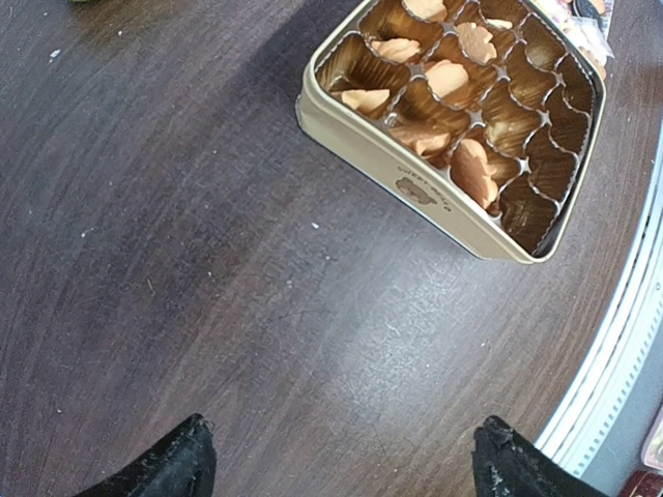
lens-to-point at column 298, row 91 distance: 20.7 centimeters
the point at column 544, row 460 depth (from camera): 6.3 centimeters
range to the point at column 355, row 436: 22.7 centimeters
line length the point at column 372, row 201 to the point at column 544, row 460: 18.2 centimeters
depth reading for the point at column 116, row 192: 18.5 centimeters
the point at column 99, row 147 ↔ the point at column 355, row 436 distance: 26.3 centimeters
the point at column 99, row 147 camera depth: 18.0 centimeters
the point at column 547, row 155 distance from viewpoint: 20.8 centimeters
